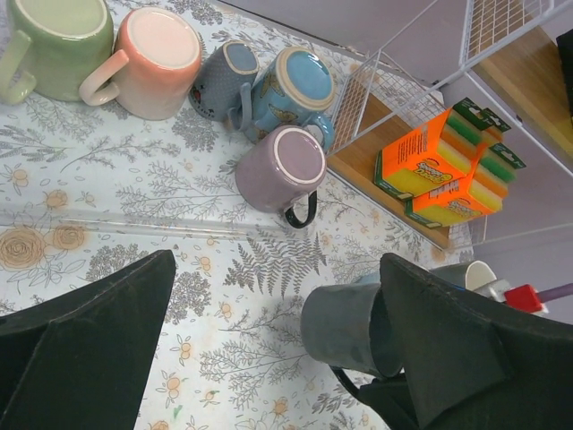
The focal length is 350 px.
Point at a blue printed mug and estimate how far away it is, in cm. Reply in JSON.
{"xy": [293, 91], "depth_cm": 39.2}
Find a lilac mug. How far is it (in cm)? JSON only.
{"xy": [283, 169], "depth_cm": 39.0}
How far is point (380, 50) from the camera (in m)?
0.552
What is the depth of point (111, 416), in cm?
9.6
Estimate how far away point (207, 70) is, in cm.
40.7
